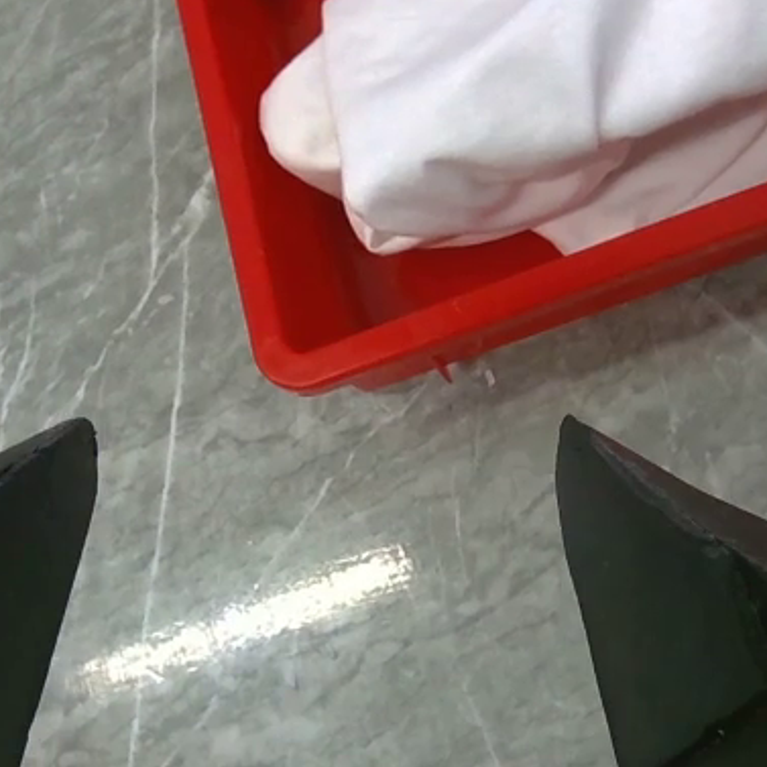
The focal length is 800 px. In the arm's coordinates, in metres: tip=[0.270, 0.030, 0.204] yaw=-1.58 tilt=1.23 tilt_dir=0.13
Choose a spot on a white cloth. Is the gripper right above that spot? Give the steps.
White cloth: pixel (570, 11)
Going straight down, the gripper lands at: (510, 538)
Gap right in the image ~ 0.049 m
Gap up in the image ~ 0.149 m
Image right, in the arm's axes = (cos(yaw), sin(yaw)) = (cos(-1.58), sin(-1.58)) = (-0.009, -1.000)
Image up, in the arm's axes = (-sin(yaw), cos(yaw)) = (1.000, -0.009)
Move = gap right * image right + gap up * image up = 0.049 * (-0.009, -1.000) + 0.149 * (1.000, -0.009) = (0.149, -0.050) m
Goal = tip + move = (0.270, 0.030) + (0.149, -0.050) = (0.419, -0.020) m
Distance to move = sqrt(0.149**2 + (-0.050)**2) = 0.157 m
Lined up (within 0.02 m)? 0.157 >= 0.02, so no
